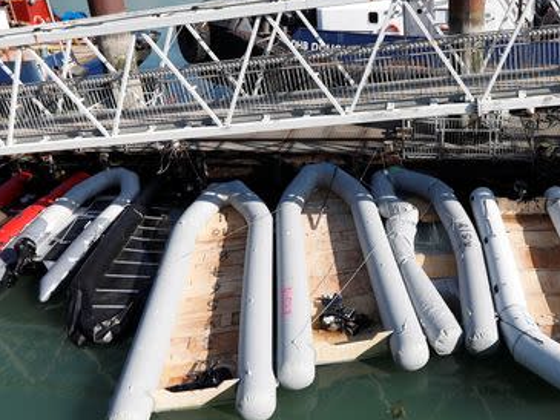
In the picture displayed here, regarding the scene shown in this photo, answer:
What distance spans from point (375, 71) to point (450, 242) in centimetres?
487

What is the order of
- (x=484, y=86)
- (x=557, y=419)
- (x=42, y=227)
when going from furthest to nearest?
(x=42, y=227) > (x=484, y=86) > (x=557, y=419)

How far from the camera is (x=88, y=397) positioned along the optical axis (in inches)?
425

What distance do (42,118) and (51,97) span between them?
1159 millimetres

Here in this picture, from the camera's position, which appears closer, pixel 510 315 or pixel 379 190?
pixel 510 315

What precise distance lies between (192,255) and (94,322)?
227 cm

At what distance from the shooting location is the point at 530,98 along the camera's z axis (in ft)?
34.1

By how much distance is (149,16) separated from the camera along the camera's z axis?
11.8 m

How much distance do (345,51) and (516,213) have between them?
18.4ft

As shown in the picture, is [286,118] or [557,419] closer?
[557,419]

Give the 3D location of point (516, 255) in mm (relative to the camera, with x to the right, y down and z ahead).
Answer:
(5120, 993, 11266)

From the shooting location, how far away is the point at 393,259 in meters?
10.7

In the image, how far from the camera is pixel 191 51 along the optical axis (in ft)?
89.8

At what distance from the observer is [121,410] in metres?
9.27

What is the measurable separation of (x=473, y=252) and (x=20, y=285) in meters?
10.1

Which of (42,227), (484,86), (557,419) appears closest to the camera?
(557,419)

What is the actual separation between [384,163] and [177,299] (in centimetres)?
631

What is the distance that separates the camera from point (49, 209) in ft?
48.2

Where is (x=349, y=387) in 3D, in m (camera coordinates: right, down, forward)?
(1.29, 3.12, 9.96)

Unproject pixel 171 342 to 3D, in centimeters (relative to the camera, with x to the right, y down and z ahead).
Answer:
(-186, 238, 1089)

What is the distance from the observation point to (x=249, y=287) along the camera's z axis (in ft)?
35.0

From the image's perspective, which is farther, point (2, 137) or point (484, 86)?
point (2, 137)

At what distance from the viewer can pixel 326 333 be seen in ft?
34.1
